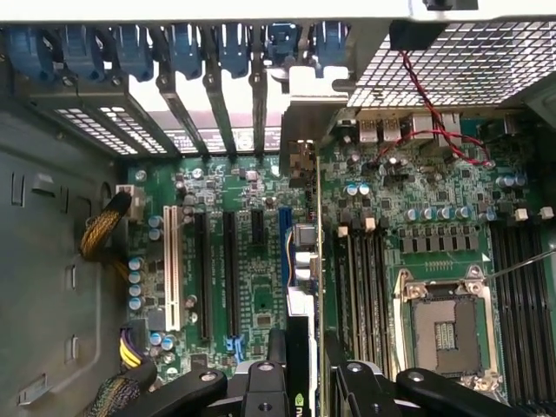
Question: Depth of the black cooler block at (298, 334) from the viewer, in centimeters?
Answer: around 12.0 cm

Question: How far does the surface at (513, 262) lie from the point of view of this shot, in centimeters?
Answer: around 25.8 cm

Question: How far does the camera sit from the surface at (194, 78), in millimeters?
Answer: around 147 mm

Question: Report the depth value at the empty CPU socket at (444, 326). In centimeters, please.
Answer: around 25.4 cm

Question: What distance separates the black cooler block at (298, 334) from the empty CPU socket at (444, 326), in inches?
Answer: around 7.2 in

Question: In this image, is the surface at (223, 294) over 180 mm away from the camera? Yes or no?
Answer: yes

